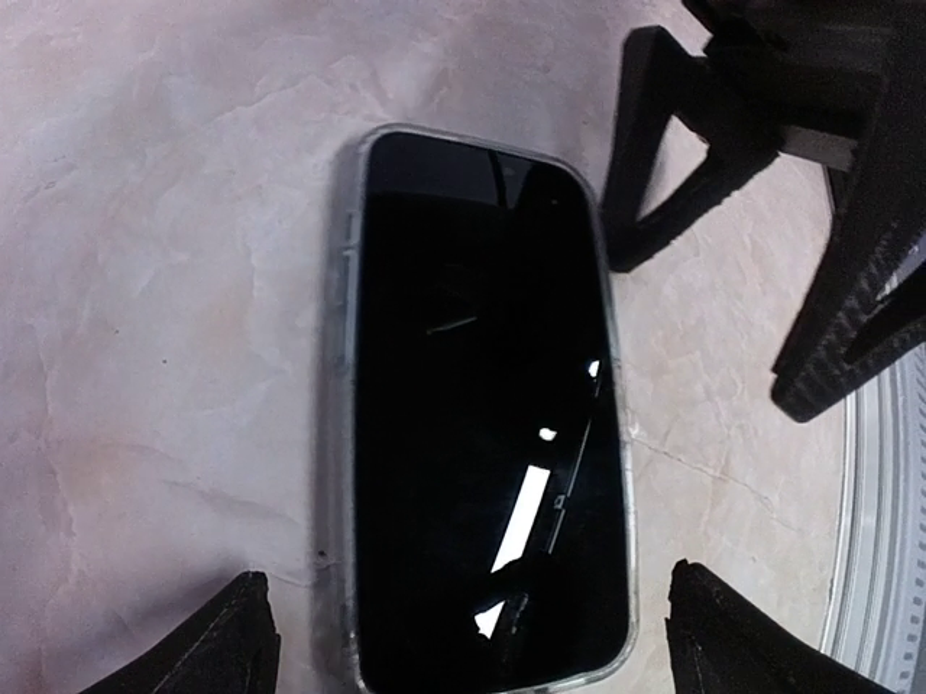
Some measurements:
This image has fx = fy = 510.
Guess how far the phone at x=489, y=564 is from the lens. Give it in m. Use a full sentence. From the viewpoint of this photo, the phone at x=489, y=564 is 0.114 metres away.
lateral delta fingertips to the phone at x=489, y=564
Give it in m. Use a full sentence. To be in line with the phone at x=489, y=564, the fingertips should slide 0.005 metres right.
